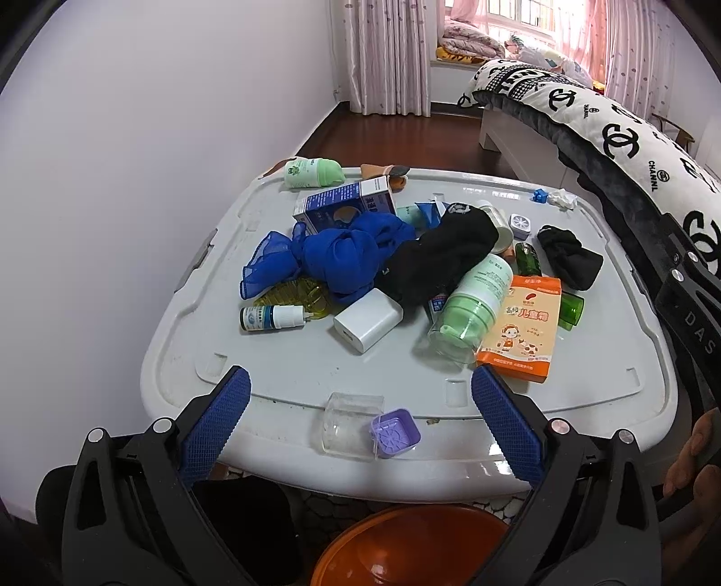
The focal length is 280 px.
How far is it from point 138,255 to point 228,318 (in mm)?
356

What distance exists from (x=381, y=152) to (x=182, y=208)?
3.740 ft

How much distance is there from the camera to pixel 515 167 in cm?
92.2

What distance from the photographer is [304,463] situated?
0.184 metres

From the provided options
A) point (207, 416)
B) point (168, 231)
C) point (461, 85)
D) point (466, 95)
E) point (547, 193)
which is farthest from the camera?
point (461, 85)

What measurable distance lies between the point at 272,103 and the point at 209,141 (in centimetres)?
43.6

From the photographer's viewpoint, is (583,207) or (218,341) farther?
(583,207)

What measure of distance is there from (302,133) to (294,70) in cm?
33.9

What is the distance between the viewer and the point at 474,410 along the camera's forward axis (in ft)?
0.669

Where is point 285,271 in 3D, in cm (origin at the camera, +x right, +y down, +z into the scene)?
(-7.5, -2.0, 25.8)

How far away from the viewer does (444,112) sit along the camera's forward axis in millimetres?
1736

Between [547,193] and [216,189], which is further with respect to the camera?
[216,189]

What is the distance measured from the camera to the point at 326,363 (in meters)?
0.242

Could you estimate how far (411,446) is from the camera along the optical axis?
0.179m

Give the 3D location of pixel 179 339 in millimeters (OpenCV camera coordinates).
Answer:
(-209, 52, 262)

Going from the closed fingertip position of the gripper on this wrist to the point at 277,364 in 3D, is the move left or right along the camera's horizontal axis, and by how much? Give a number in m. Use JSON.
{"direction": "left", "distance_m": 0.079}

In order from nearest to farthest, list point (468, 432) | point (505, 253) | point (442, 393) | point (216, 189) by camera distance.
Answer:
point (468, 432) → point (442, 393) → point (505, 253) → point (216, 189)

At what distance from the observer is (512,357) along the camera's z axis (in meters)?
0.207

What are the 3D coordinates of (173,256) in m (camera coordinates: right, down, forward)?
(-0.439, -0.085, 0.529)

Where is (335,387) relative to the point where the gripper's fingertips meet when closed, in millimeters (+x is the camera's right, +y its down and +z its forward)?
(-23, 46, 96)

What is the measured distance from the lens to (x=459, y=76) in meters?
1.471

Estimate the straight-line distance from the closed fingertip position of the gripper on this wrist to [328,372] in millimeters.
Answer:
115

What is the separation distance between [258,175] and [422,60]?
147.2cm

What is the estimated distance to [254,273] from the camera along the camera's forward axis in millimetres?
248

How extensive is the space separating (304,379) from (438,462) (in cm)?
13.4

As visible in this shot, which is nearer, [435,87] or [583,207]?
[583,207]

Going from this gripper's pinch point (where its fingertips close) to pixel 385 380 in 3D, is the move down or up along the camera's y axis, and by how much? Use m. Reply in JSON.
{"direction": "down", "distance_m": 0.040}
